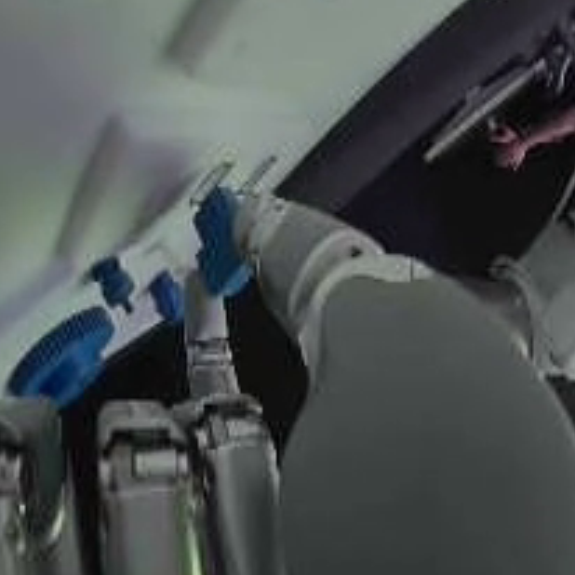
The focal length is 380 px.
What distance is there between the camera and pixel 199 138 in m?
0.124

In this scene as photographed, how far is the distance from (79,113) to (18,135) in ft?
0.050

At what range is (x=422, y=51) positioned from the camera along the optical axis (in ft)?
0.713

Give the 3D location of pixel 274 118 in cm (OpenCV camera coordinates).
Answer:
(-0.5, -5.6, 15.2)

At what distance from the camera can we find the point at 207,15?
0.080m

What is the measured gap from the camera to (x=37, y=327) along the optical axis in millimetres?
145

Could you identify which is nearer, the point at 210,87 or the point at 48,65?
the point at 48,65

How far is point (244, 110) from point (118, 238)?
0.059 meters

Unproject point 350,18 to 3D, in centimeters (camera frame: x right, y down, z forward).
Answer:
(2.0, -7.4, 11.7)

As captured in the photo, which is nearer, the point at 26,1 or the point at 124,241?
the point at 26,1

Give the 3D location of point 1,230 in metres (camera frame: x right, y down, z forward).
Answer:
(-0.075, -0.015, 0.083)

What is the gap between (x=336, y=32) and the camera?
0.397ft

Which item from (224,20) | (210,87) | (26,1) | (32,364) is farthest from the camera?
(32,364)

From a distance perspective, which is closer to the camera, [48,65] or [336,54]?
[48,65]

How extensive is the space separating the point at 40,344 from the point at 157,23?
135 millimetres

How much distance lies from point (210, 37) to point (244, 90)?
3.4 centimetres

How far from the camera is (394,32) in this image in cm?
15.6

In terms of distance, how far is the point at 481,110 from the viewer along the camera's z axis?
1421 mm

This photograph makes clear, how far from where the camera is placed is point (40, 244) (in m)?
0.104

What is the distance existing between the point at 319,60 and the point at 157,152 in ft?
0.211

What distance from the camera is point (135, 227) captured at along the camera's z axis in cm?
13.9

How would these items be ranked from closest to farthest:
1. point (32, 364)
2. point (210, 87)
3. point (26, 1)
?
point (26, 1) < point (210, 87) < point (32, 364)

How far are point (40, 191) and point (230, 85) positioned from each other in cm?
5.9
